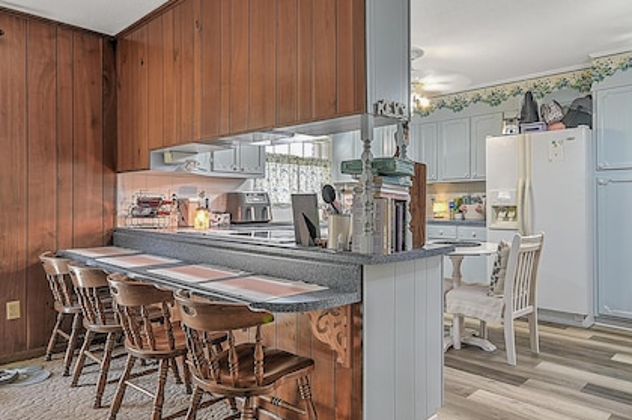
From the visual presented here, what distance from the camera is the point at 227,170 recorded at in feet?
14.6

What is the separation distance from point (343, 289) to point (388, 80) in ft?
3.13

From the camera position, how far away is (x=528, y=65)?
4531mm

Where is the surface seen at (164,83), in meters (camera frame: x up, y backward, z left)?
(0.91, -3.50, 1.08)

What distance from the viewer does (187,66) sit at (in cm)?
326

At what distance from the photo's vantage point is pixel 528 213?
438cm

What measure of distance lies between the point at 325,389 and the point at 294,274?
0.54 metres

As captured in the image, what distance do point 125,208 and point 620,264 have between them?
441cm

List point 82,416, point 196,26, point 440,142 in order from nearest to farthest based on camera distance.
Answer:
point 82,416, point 196,26, point 440,142

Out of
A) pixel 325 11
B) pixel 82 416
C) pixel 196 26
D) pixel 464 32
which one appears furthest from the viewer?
pixel 464 32

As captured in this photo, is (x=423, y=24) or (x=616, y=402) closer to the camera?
(x=616, y=402)

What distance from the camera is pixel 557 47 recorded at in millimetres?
4000

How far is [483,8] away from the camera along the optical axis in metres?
3.22

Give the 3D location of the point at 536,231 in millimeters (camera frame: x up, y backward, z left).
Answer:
(-202, -4378, -2130)

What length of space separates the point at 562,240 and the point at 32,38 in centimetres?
466

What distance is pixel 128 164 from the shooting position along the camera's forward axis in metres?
3.93

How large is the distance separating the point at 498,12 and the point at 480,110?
7.24ft

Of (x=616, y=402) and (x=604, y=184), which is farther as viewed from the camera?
(x=604, y=184)

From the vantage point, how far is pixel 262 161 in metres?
4.75

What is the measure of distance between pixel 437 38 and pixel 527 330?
264 centimetres

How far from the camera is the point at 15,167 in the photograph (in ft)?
11.8

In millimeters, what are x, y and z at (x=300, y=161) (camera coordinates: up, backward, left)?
(586, -5739, 174)
